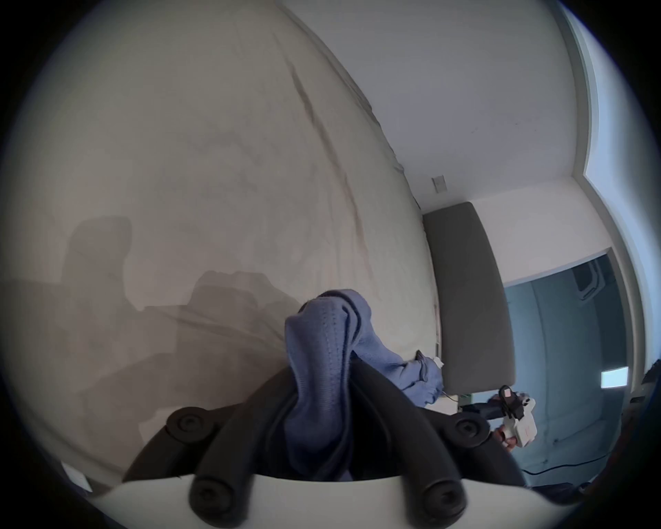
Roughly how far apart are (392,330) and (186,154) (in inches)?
18.99

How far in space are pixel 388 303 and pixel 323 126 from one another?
429mm

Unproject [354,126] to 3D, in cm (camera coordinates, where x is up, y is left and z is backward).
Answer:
(49.1, -8.2, -58.0)

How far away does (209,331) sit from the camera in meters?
0.118

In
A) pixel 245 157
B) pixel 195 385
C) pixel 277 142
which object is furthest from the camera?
pixel 277 142

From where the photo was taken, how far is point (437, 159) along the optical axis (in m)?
1.192

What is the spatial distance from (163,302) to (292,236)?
150 mm

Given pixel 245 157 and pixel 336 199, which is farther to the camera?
pixel 336 199

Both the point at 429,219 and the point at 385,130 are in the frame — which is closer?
the point at 385,130

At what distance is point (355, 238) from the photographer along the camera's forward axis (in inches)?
14.04

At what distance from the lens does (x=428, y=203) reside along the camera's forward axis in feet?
5.118

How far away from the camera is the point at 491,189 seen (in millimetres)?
1267

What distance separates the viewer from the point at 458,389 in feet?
2.773

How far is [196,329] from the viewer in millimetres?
111

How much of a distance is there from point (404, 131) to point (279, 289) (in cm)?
138.8

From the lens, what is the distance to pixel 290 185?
0.761 ft

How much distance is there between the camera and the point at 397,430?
43 mm

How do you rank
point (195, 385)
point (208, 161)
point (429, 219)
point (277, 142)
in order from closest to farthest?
point (195, 385) → point (208, 161) → point (277, 142) → point (429, 219)

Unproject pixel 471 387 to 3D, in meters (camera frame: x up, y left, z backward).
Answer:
(-0.717, -0.824, -0.802)

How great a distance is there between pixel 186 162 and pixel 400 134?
1389 mm

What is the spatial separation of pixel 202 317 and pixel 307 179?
0.745 ft

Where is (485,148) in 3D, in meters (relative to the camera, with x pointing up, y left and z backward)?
(0.870, -1.157, -0.990)

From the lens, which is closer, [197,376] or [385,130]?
[197,376]
